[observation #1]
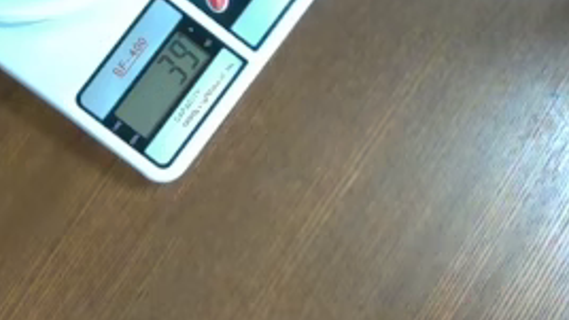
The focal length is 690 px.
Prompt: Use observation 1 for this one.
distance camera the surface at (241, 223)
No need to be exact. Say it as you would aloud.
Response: Fourteen inches.

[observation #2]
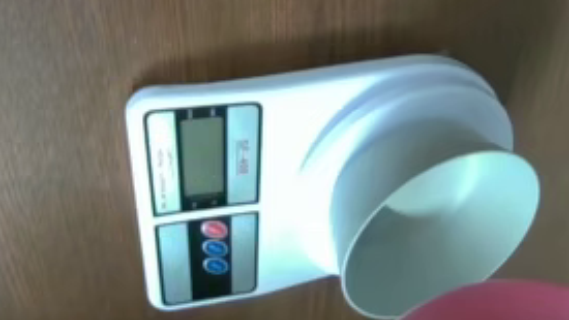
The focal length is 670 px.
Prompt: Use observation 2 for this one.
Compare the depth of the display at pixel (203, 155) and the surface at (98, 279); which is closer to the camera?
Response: The display at pixel (203, 155).

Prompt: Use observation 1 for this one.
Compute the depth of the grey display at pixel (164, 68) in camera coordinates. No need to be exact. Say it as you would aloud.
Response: Thirteen inches.

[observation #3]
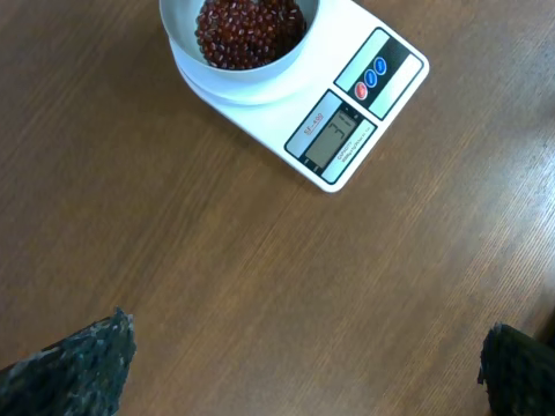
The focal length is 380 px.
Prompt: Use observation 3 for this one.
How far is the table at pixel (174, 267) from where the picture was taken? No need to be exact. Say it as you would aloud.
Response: Fourteen inches.

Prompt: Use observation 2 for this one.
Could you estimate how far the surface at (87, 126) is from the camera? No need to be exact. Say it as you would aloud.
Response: Thirteen inches.

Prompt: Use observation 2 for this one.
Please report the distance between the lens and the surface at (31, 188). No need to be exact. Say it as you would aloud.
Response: Fourteen inches.

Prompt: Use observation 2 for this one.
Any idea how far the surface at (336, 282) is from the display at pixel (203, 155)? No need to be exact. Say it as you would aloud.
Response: Seven inches.

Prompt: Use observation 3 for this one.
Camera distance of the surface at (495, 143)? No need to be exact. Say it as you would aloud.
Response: Thirteen inches.

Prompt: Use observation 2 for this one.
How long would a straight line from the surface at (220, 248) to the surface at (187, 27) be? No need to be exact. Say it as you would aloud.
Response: Five inches.

